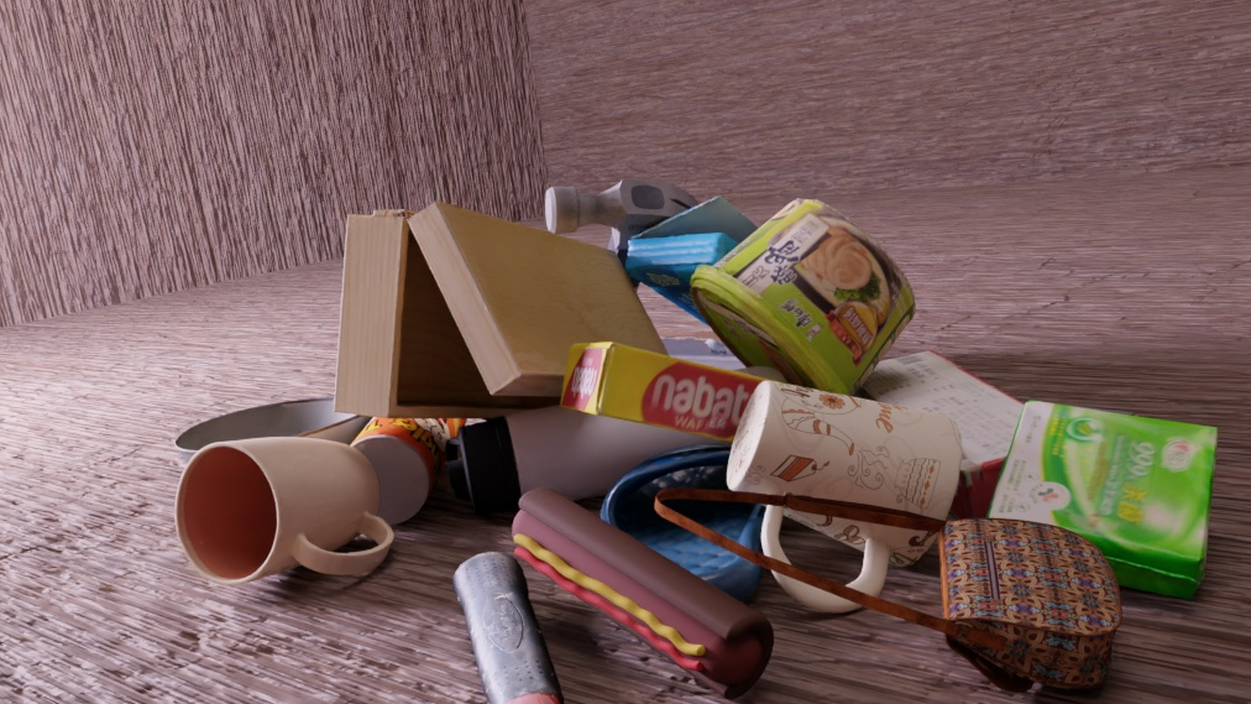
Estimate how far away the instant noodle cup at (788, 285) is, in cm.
78.7
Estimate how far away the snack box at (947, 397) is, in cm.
74.1
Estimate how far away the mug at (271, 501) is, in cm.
68.9
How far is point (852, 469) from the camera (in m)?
0.53
